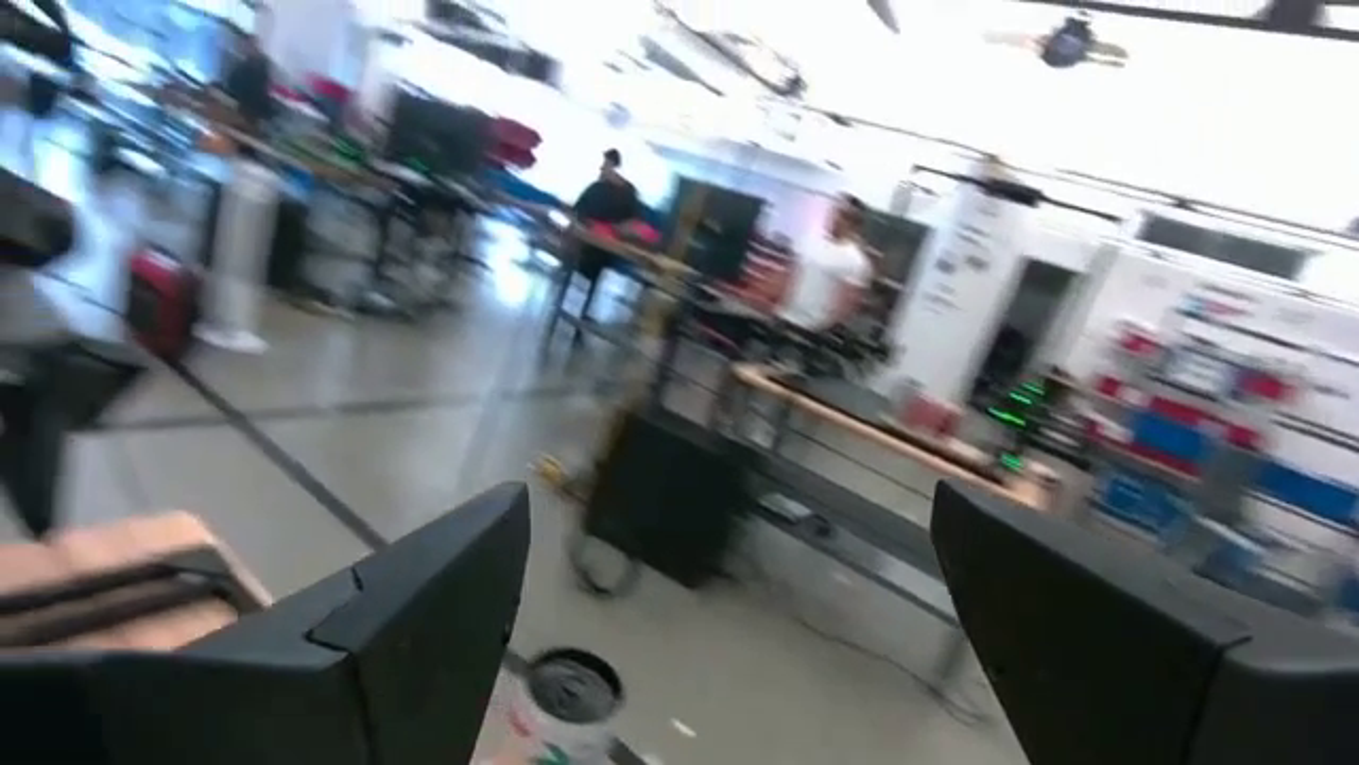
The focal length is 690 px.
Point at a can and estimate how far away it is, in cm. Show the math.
Pixel: (568, 693)
Opposite edges: (512, 700), (611, 724)
Span in the image = sqrt((611 - 512)**2 + (724 - 700)**2) = 102 px
Actual span ~ 5.2 cm
Distance from the camera = focal length * actual span / span in the image = 690 * 5.2 / 102 = 35.2 cm
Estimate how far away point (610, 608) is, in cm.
240.1
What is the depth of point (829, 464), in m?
2.944
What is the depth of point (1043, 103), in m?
4.253
